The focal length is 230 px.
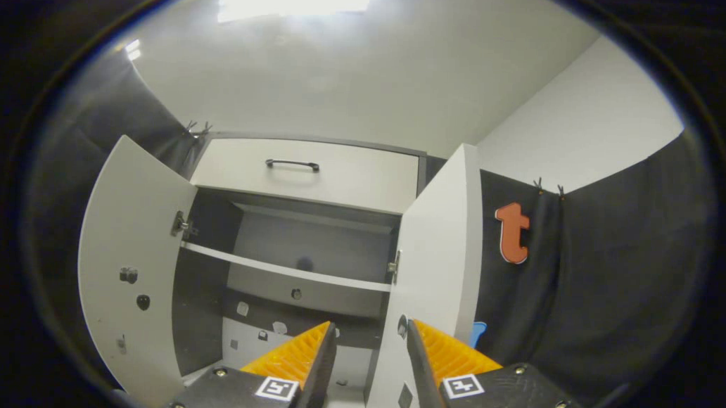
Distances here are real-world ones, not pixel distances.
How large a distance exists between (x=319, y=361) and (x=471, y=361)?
7.6 cm

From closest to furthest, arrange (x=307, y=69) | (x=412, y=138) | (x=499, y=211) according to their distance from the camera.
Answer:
(x=499, y=211), (x=307, y=69), (x=412, y=138)

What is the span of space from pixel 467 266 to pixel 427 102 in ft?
6.693

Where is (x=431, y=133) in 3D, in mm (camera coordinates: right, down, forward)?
(698, -848, 2175)

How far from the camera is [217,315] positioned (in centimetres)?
52.6

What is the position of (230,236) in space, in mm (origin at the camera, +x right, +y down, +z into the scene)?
(-421, 105, 621)

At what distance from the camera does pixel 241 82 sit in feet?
5.122

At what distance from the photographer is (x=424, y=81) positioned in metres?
1.580

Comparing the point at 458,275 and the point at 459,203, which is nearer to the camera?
the point at 458,275

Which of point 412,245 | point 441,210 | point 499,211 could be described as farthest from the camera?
point 499,211

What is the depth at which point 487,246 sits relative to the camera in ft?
2.375

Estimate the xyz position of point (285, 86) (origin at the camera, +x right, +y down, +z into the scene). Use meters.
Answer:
(-0.678, -1.200, 1.672)

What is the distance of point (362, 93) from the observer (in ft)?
5.845

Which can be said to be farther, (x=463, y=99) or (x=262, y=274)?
(x=463, y=99)

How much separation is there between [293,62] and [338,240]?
1.686 meters

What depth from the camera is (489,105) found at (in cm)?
164.7

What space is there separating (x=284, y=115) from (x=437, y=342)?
240.5 centimetres

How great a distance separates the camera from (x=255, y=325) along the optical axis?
55.9 centimetres

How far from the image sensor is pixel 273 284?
2.050 ft

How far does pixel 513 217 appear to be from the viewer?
0.765 meters

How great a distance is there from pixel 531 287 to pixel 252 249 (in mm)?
1040

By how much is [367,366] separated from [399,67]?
205.6 cm

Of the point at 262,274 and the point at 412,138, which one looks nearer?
the point at 262,274
